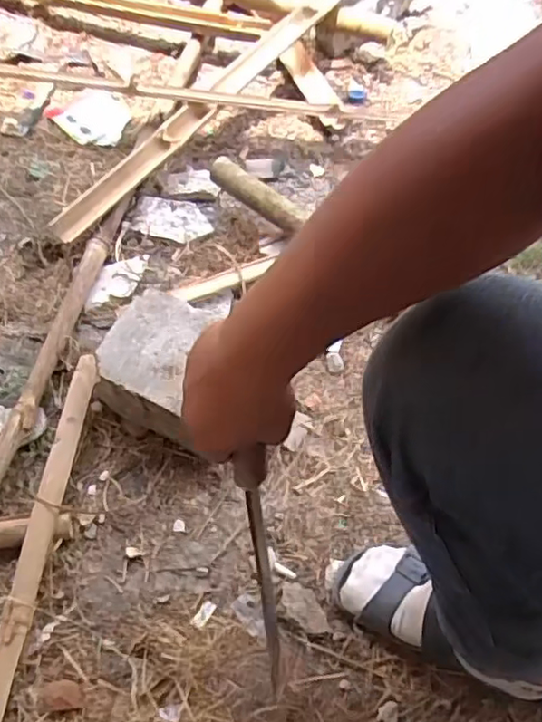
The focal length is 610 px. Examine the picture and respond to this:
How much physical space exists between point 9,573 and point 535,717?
2.043 feet

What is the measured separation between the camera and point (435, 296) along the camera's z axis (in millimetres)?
400

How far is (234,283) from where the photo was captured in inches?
34.80

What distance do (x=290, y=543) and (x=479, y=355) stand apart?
0.412 metres

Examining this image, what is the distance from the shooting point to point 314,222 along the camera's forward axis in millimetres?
357

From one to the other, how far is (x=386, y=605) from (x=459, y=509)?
302mm

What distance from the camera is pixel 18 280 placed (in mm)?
908

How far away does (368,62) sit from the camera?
1.215 m

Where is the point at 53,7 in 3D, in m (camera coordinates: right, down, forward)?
(-0.406, -0.627, 1.233)

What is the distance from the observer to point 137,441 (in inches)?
30.97

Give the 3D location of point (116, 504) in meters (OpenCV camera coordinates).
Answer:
(-0.196, 0.188, 0.739)

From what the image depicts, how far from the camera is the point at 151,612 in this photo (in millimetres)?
677

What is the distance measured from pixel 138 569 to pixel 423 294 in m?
0.492

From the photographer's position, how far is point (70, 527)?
71.1cm

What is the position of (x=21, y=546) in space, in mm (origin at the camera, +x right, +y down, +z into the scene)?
(-302, 230, 695)

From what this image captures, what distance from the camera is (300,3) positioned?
47.14 inches
